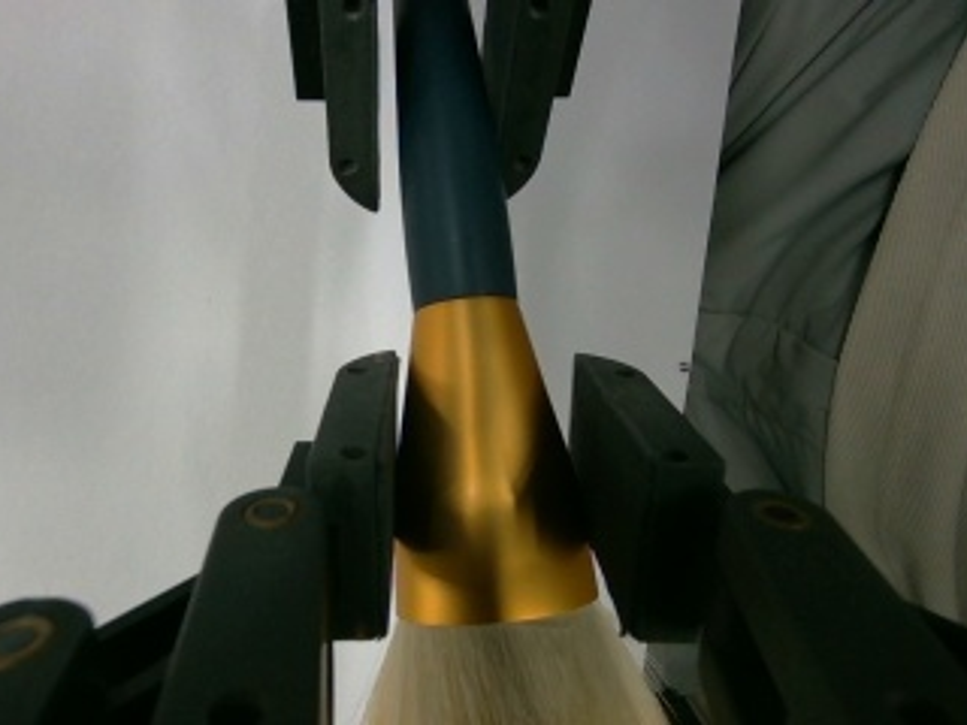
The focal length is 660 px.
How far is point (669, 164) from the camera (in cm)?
18.3
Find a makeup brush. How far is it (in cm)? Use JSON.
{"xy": [506, 647], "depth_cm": 7.5}
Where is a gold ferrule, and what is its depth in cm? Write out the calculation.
Pixel: (491, 551)
Edges: (495, 297), (495, 620)
Apparent size = 620 - 297 = 323 px
Actual size ≈ 3.9 cm
Distance from the camera = focal length × actual size / apparent size = 660 × 3.9 / 323 = 8.0 cm
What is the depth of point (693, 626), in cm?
7.3
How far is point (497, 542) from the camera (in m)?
0.08
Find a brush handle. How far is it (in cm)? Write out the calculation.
Pixel: (451, 179)
Edges: (400, 156), (496, 144)
Apparent size = √((496 - 400)² + (156 - 144)²) = 97 px
Actual size ≈ 1.3 cm
Distance from the camera = focal length × actual size / apparent size = 660 × 1.3 / 97 = 8.8 cm
